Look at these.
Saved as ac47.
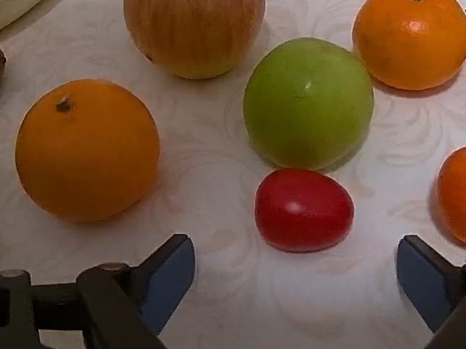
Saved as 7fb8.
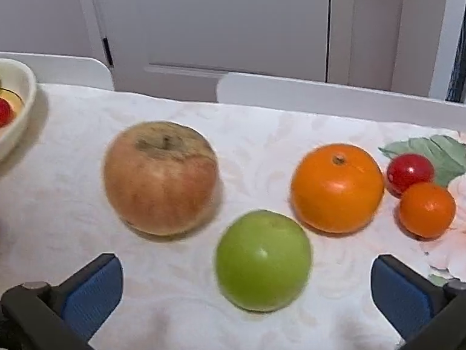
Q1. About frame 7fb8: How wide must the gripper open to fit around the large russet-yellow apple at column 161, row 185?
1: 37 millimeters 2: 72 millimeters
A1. 2

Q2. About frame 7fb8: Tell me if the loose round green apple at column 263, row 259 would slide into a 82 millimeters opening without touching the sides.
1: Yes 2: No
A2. 1

